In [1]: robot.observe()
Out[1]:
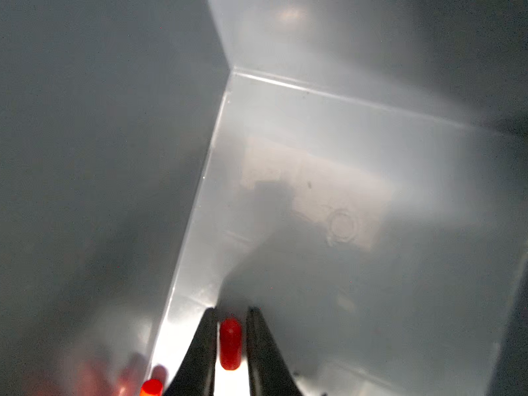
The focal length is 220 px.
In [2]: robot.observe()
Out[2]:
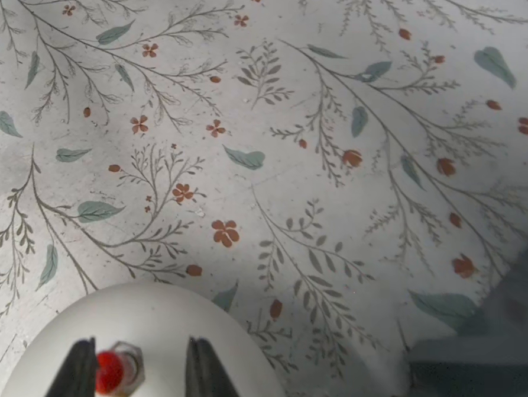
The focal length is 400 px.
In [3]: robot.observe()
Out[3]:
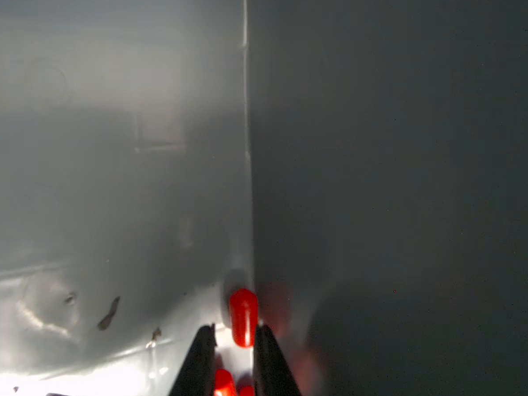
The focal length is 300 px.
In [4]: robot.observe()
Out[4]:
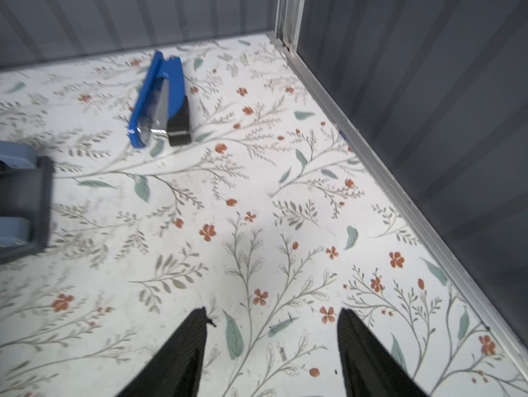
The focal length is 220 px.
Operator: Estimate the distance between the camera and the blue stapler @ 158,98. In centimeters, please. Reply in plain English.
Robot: That's 28.3 centimetres.
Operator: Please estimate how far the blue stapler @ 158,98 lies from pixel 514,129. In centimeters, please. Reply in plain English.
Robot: That's roughly 37.9 centimetres.
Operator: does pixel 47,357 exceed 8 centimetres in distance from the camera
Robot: yep
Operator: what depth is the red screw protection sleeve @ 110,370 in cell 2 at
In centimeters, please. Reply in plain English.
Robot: It's 10.9 centimetres away.
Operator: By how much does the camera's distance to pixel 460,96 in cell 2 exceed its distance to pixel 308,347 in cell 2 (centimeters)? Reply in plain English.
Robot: by 6.2 centimetres
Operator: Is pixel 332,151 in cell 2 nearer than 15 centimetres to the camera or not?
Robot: nope
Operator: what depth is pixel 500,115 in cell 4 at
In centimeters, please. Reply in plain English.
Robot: That's 20.1 centimetres.
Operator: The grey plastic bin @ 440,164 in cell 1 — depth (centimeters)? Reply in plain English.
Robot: Around 9.5 centimetres.
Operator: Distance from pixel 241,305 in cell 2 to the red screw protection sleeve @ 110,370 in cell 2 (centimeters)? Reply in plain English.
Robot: Roughly 13.9 centimetres.
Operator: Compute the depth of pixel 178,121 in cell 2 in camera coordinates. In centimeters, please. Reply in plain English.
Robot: It's 27.5 centimetres away.
